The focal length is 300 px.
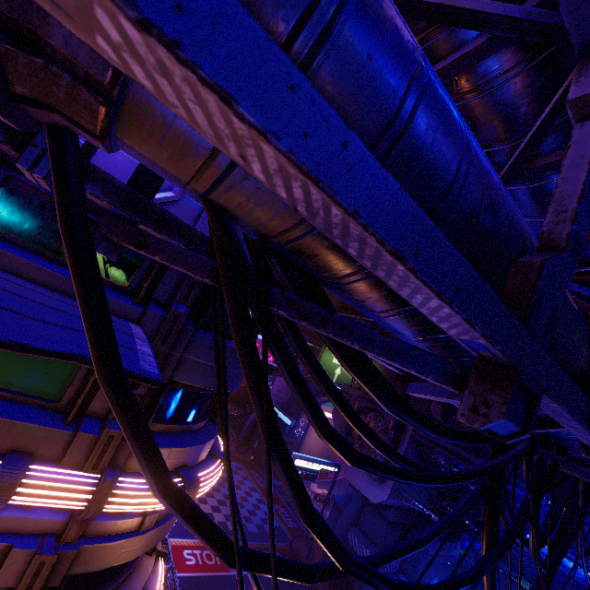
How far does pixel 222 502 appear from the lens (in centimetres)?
2536

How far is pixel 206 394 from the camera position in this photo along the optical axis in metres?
9.55

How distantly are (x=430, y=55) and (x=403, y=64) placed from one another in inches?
89.3

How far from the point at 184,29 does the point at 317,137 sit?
1.09 feet

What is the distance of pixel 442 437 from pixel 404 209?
3066mm

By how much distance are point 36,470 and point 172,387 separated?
3147 mm

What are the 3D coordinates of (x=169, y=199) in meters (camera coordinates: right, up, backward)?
(-2.89, 2.19, -6.77)

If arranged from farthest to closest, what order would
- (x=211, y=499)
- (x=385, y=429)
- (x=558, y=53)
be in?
1. (x=211, y=499)
2. (x=385, y=429)
3. (x=558, y=53)

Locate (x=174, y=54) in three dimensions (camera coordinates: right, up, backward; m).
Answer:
(-0.22, 0.45, -0.55)

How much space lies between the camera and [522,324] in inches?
55.4

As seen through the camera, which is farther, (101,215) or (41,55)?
(101,215)

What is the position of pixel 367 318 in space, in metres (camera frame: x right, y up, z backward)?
(8.55, -2.78, -34.84)

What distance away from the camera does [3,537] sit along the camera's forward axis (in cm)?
613

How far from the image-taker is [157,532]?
27.3ft

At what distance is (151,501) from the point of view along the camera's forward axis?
7082 mm

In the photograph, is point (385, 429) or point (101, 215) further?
point (385, 429)

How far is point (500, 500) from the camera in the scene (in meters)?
3.89

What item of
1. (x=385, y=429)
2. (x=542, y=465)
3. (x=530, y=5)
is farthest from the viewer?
(x=385, y=429)

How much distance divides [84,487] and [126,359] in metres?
4.91

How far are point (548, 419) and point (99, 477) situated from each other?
27.2 ft

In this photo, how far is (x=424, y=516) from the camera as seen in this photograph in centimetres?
2577

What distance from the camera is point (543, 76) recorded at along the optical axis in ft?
8.87

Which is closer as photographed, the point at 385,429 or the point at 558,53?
the point at 558,53
